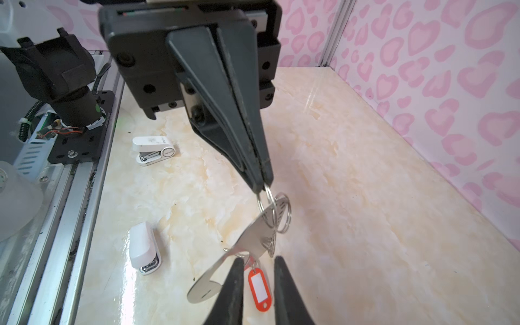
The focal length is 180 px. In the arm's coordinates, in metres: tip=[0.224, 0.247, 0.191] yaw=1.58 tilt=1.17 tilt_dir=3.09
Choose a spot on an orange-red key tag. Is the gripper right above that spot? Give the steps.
Orange-red key tag: at (259, 287)
Where the gripper would land: (237, 303)
Offset right in the picture ≈ 0.026 m
Offset up in the picture ≈ 0.015 m
Picture right, in the arm's axes = (cos(yaw), sin(yaw)) = (cos(1.58), sin(1.58)) = (-0.009, 1.000)
Picture up, in the arm's axes = (-sin(yaw), cos(yaw)) = (-1.000, -0.009)
Move = offset right × picture right + offset up × picture up = 0.026 × (-0.009, 1.000) + 0.015 × (-1.000, -0.009) = (-0.015, 0.026) m
Target = tip + move = (0.224, 0.247) + (-0.015, 0.026) = (0.209, 0.273) m
Distance to move = √((-0.015)² + 0.026²) = 0.030 m
Lined up (within 0.02 m)? 0.030 ≥ 0.02, so no
